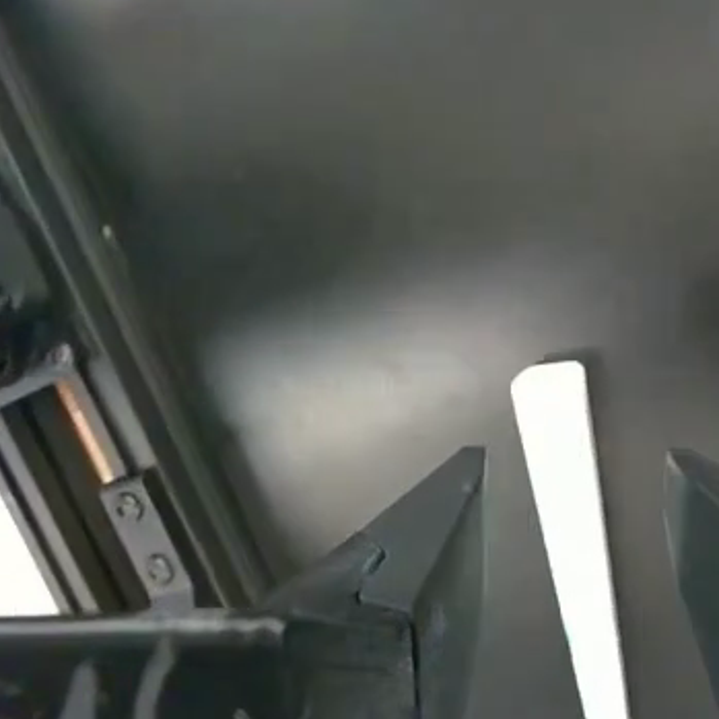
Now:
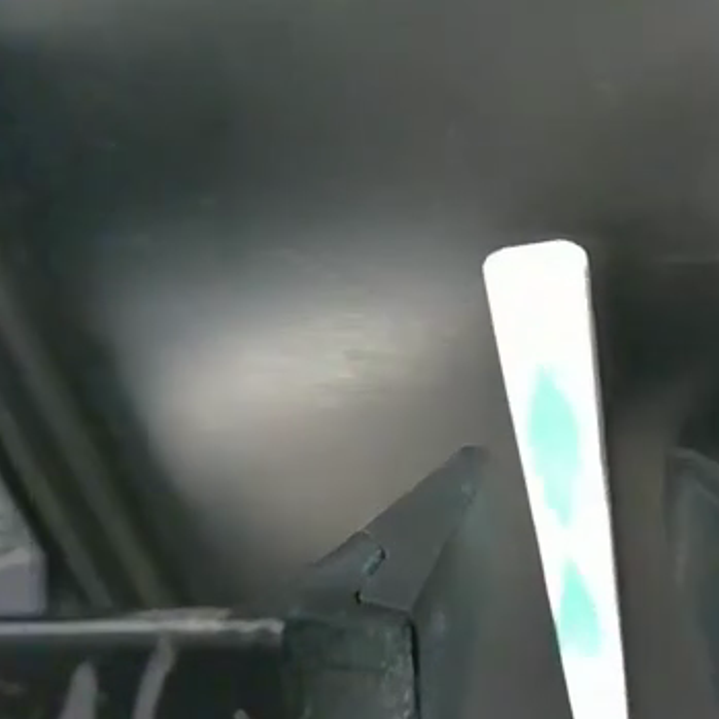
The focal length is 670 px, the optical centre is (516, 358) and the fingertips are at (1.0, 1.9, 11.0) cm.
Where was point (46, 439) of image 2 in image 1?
[194, 500]
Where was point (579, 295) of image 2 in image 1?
[580, 396]
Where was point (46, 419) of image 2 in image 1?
[194, 484]
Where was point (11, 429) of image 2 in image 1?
[172, 492]
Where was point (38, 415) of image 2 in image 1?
[189, 482]
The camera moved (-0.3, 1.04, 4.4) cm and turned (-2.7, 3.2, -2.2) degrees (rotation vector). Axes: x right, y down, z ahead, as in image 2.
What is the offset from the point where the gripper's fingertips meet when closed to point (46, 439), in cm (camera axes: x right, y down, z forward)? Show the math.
Same point in image 1: (194, 500)
Lens distortion: small
With the camera's turn undone = (194, 500) rotated by (2.7, -3.2, 2.2) degrees = (145, 458)
Parallax in x = 145 - 46 = 99 px
Pixels from centre = 145 - 516 = -371 px
Depth = (focal length × move right - pixels from centre × move ahead) / parallax = (670 × (-0.3) - (-371) × 4.4) / 99 = (-201 - (-1632.4)) / 99 = 1431.4 / 99 = 14.5 cm
Right of the camera = (x - centre x) × depth / focal length = (46 - 516) × 14.5 / 670 = -10.2 cm
Down from the camera = (y - centre y) × depth / focal length = (439 - 358) × 14.5 / 670 = 1.8 cm
From the fingertips = (right, down, depth) - fingertips = (-10.2, 1.8, 14.5) - (1.0, 1.9, 11.0) = (-11.2, -0.1, 3.5) cm
Between the fingers? no
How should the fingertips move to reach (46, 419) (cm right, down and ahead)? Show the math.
Same point in image 1: (194, 484)
Lens distortion: small
With the camera's turn undone = (194, 484) rotated by (2.7, -3.2, 2.2) degrees = (145, 441)
Parallax in x = 145 - 46 = 99 px
Pixels from centre = 145 - 516 = -371 px
Depth = (focal length × move right - pixels from centre × move ahead) / parallax = (670 × (-0.3) - (-371) × 4.4) / 99 = (-201 - (-1632.4)) / 99 = 1431.4 / 99 = 14.5 cm
Right of the camera = (x - centre x) × depth / focal length = (46 - 516) × 14.5 / 670 = -10.2 cm
Down from the camera = (y - centre y) × depth / focal length = (419 - 358) × 14.5 / 670 = 1.3 cm
From the fingertips = (right, down, depth) - fingertips = (-10.2, 1.3, 14.5) - (1.0, 1.9, 11.0) = (-11.2, -0.6, 3.5) cm
Between the fingers? no
